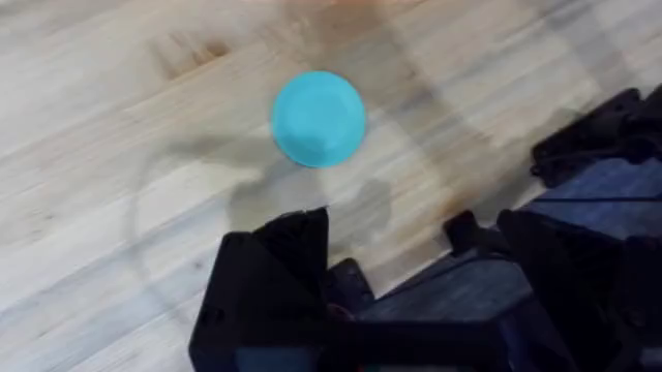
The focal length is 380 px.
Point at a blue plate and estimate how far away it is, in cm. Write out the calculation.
Position in the image: (318, 119)
Endpoints: (319, 71), (319, 166)
Size in the image = 166 - 71 = 95 px
Actual size ~ 11.4 cm
Depth = focal length * actual size / size in the image = 380 * 11.4 / 95 = 45.6 cm
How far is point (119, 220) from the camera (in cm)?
41.8
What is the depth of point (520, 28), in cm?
52.0
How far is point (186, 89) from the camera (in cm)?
42.7
